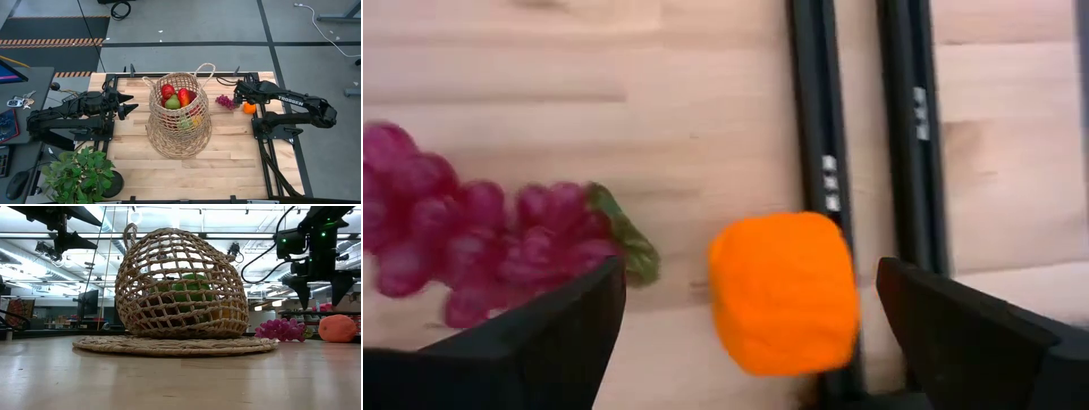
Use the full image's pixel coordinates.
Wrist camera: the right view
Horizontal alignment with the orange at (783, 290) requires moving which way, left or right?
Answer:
Right
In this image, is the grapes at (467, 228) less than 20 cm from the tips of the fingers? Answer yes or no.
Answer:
Yes
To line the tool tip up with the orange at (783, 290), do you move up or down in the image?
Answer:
Down
